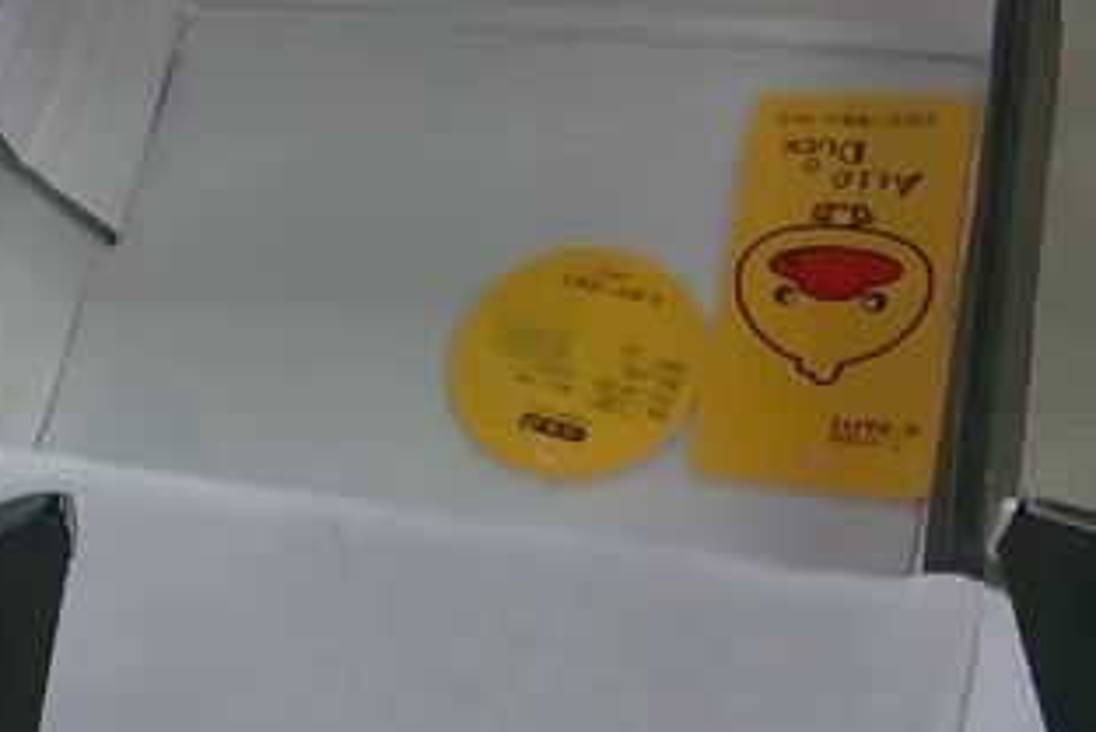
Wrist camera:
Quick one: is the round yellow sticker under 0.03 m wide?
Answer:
Nope.
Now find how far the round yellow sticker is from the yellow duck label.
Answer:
0.043 m.
